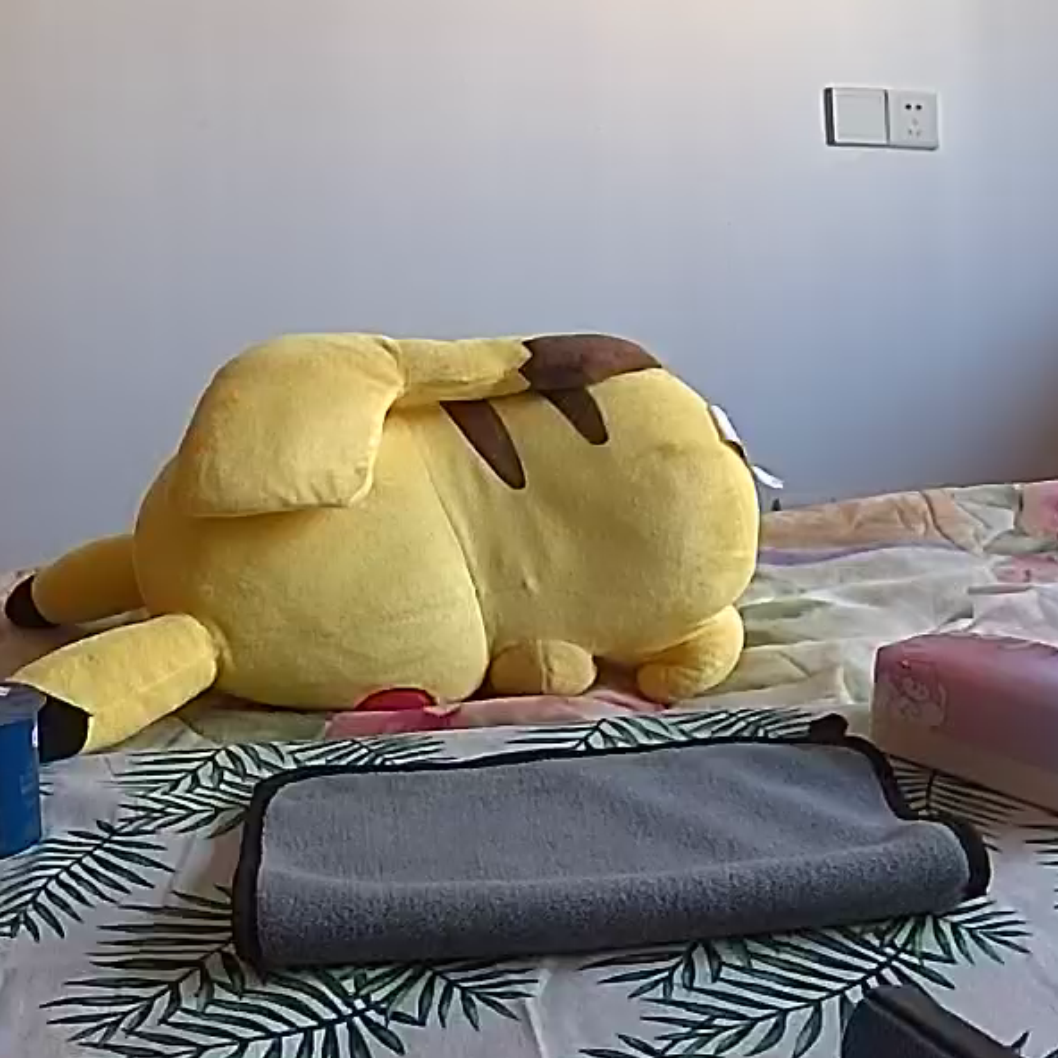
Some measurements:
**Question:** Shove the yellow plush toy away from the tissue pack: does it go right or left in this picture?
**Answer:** left

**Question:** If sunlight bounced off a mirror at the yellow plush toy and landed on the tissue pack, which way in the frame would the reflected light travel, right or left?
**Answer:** right

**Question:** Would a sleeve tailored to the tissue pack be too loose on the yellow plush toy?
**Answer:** no

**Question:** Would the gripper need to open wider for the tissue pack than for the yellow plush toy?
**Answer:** no

